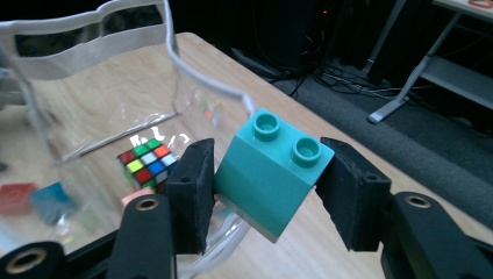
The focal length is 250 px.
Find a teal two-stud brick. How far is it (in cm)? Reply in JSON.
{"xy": [276, 159], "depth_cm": 7.5}
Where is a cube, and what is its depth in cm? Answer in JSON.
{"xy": [149, 161], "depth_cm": 31.1}
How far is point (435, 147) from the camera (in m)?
1.54
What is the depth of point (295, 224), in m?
0.34
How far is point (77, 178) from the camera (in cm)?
34.5
